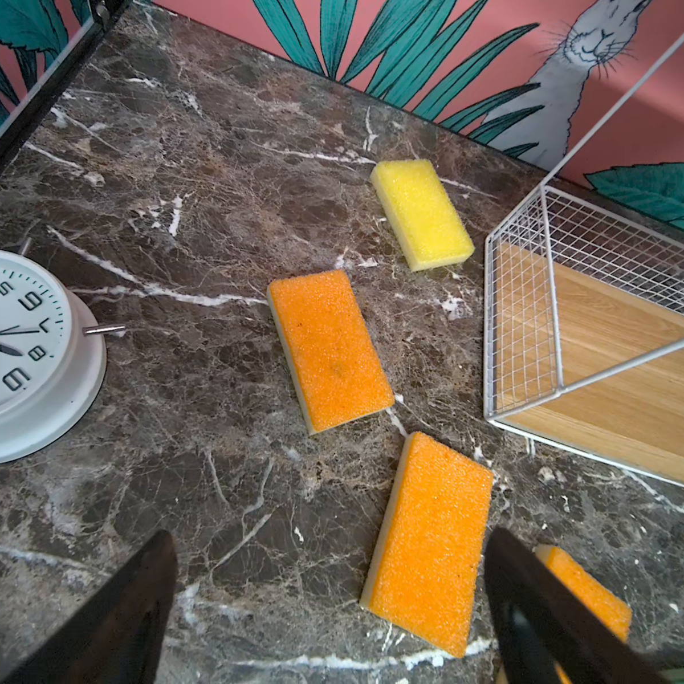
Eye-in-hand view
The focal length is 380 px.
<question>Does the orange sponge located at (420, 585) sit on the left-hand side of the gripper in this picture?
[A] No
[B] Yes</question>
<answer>[A] No</answer>
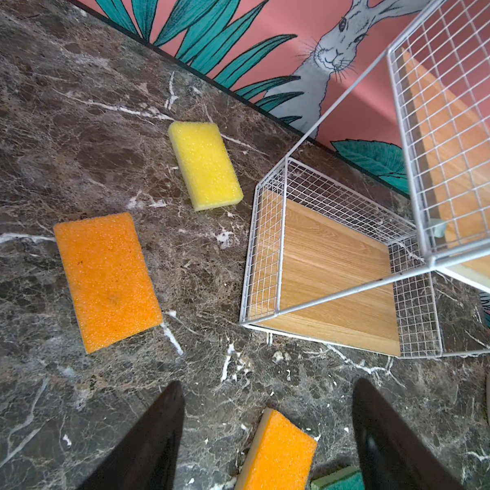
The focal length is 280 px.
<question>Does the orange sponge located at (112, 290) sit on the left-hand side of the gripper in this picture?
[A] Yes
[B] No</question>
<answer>[A] Yes</answer>
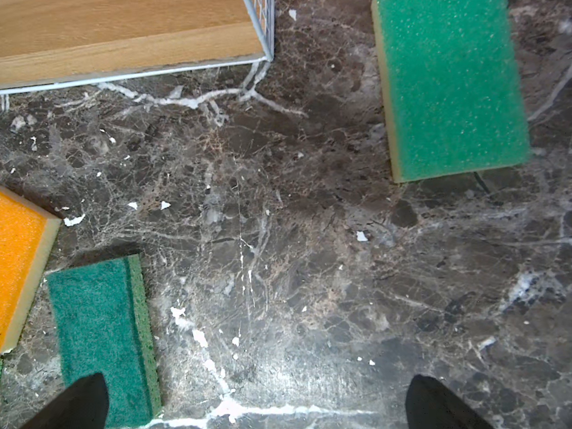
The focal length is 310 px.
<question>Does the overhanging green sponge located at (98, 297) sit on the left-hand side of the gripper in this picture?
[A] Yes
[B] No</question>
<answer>[A] Yes</answer>
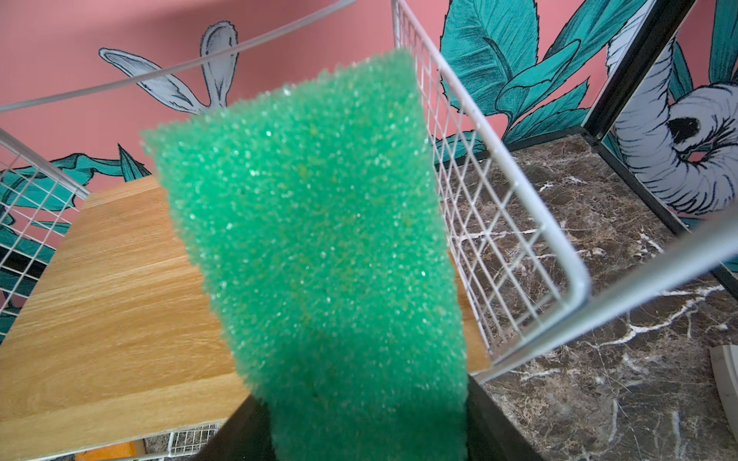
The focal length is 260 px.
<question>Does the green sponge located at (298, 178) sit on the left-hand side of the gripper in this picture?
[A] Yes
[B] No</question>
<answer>[A] Yes</answer>
